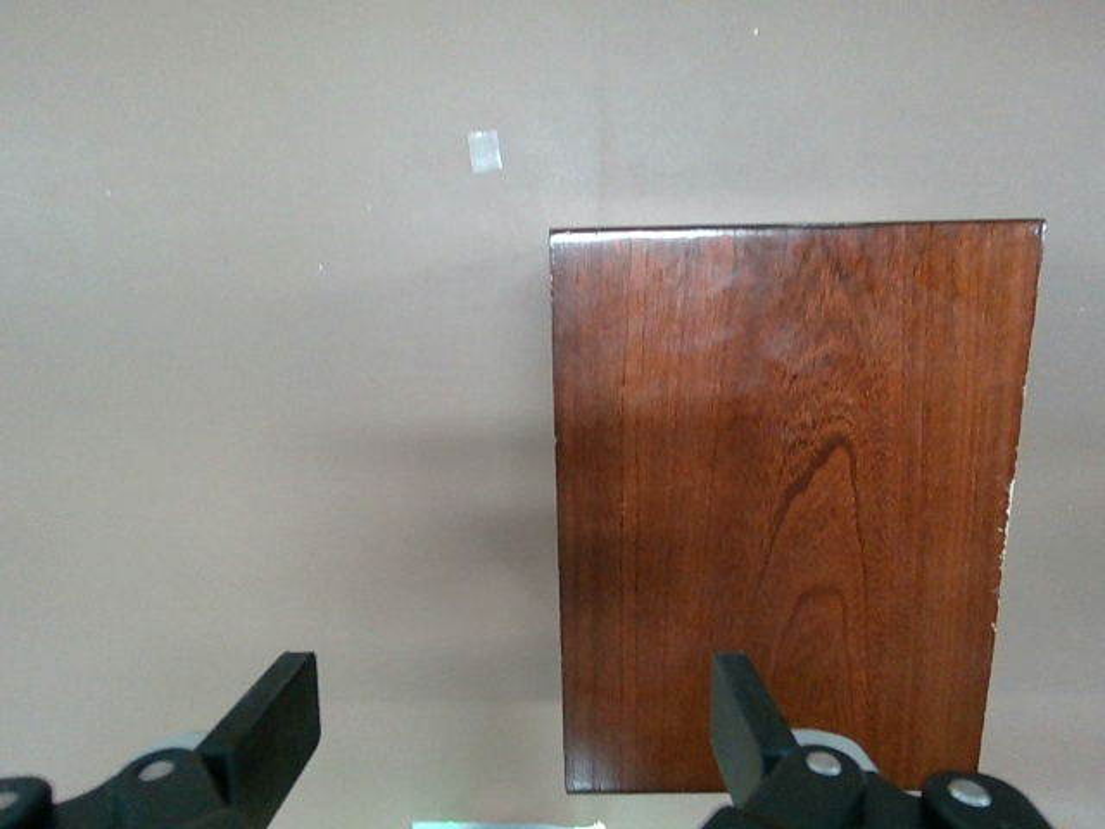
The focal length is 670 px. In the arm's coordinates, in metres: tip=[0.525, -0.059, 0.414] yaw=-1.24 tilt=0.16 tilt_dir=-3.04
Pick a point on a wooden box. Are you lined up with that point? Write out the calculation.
Wooden box: at (793, 501)
Where the gripper would land: (552, 443)
Offset right in the picture ≈ 0.134 m
Offset up in the picture ≈ -0.035 m
Picture right, in the arm's axes = (cos(yaw), sin(yaw)) = (cos(-1.24), sin(-1.24)) = (0.325, -0.946)
Picture up, in the arm's axes = (-sin(yaw), cos(yaw)) = (0.946, 0.325)
Move = offset right · picture right + offset up · picture up = 0.134 · (0.325, -0.946) + (-0.035) · (0.946, 0.325) = (0.010, -0.138) m
Target = tip + move = (0.525, -0.059) + (0.010, -0.138) = (0.535, -0.197) m
Distance to move = √(0.010² + (-0.138)²) = 0.138 m
Lined up (within 0.02 m)? 0.138 ≥ 0.02, so no
